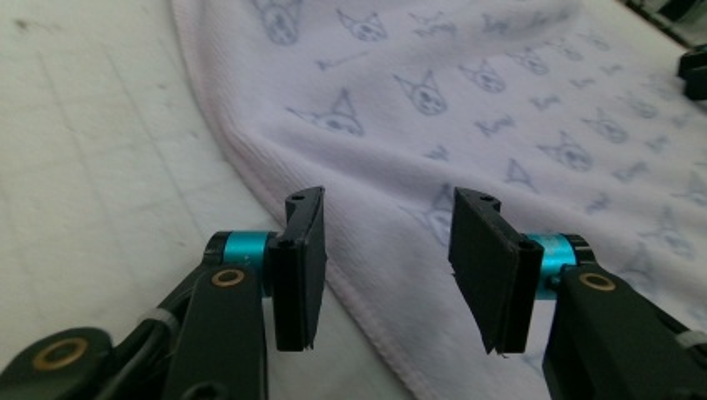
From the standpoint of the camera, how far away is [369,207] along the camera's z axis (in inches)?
4.56

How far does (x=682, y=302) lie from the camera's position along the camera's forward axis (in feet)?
0.486

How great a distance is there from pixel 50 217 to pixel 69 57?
66 mm

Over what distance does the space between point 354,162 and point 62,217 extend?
87mm

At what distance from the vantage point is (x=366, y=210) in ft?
0.371

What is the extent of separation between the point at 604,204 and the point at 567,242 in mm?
123

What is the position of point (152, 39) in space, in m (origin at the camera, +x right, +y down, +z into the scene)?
(-0.081, -0.064, 0.144)

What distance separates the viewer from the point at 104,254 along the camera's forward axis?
0.095m

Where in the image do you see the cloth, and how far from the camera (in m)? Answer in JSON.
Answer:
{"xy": [466, 107], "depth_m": 0.188}

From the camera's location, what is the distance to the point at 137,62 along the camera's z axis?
13.5cm

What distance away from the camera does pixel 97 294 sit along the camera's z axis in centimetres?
9.0

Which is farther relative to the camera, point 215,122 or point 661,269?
point 661,269

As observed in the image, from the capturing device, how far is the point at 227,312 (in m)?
0.059

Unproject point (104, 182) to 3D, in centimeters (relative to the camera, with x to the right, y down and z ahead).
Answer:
(-7.4, -0.5, 10.6)

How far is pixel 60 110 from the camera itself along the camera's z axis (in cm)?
11.4

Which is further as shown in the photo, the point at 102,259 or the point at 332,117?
the point at 332,117

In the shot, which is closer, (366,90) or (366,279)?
(366,279)

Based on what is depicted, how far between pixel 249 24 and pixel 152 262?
10.9cm
